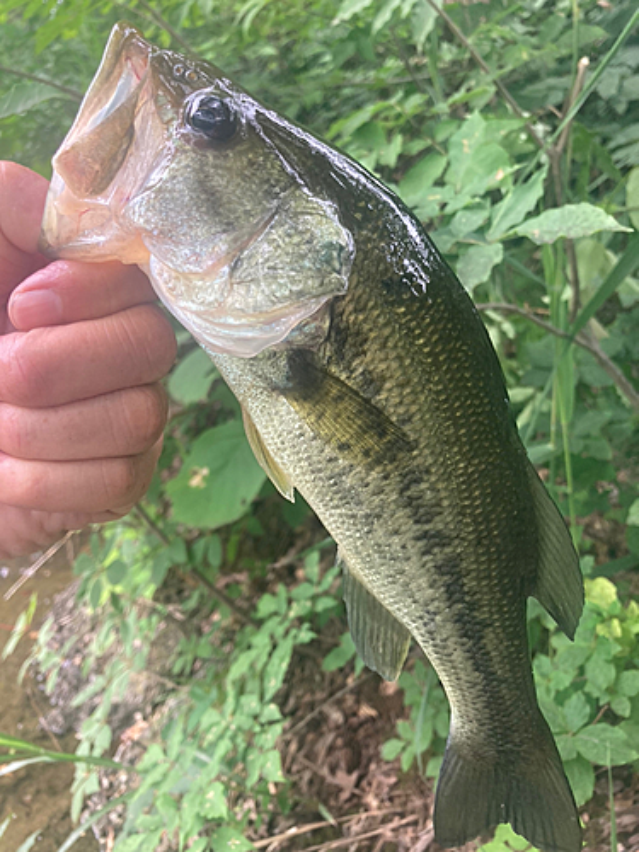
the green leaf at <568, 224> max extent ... 70 mm
